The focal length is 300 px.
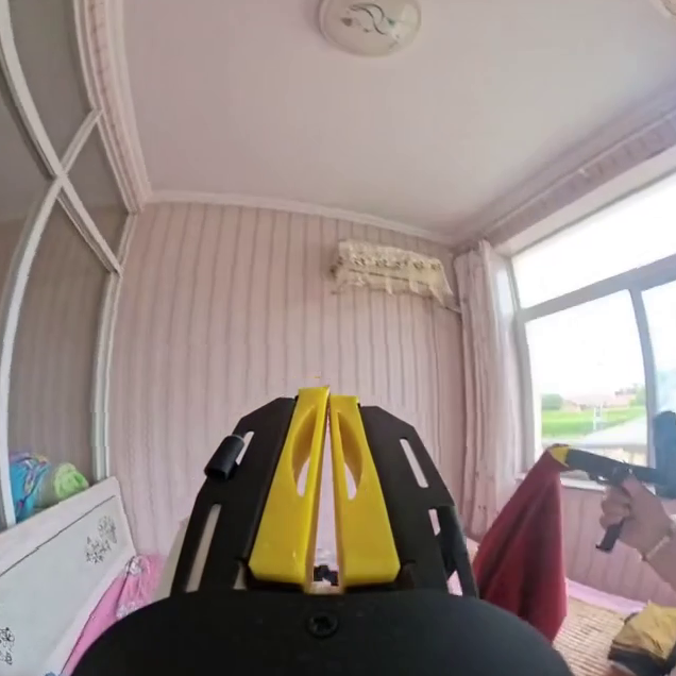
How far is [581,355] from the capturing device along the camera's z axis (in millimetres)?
1918

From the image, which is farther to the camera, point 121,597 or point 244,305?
point 244,305

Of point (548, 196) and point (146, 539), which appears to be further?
point (548, 196)

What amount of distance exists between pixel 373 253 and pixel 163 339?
5.688 ft

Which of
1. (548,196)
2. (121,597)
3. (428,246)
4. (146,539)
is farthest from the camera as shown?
(428,246)

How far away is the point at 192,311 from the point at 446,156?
2.166 m

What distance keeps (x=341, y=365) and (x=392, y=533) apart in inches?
87.26

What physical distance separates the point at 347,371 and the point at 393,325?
59.6 cm

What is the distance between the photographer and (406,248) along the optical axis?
282.0cm

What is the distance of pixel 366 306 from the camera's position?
2477 mm

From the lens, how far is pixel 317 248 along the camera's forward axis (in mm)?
2467

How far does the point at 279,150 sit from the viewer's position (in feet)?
6.176

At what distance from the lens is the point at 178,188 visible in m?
2.065

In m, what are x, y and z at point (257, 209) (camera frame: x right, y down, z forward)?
(-0.657, -1.087, 2.375)

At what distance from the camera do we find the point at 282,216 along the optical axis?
7.991ft

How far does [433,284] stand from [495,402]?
116.3 centimetres

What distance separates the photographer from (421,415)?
94.87 inches

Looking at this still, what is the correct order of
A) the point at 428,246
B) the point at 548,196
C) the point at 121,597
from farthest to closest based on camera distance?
the point at 428,246, the point at 548,196, the point at 121,597

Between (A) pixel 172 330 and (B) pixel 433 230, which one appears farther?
(B) pixel 433 230

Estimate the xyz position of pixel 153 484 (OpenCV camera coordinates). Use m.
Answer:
(-1.235, 0.924, 1.597)

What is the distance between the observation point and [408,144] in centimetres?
188.7

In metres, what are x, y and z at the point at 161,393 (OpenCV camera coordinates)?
(-1.183, 0.337, 1.769)

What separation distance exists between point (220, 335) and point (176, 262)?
666 mm
